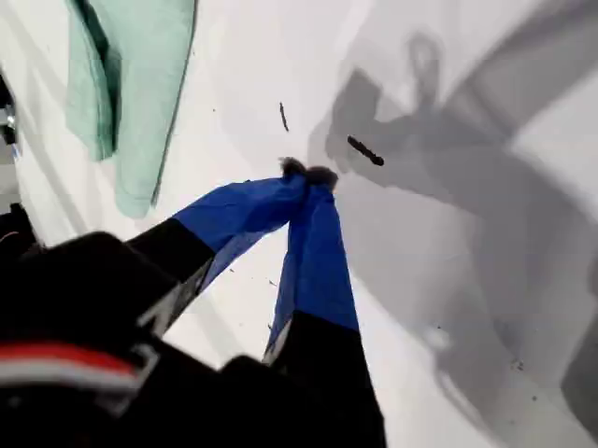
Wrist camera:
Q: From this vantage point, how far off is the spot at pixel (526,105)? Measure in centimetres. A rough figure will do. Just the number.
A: 11
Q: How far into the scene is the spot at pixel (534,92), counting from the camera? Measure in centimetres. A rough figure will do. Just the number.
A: 11
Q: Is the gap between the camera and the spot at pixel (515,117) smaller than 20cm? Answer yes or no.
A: yes
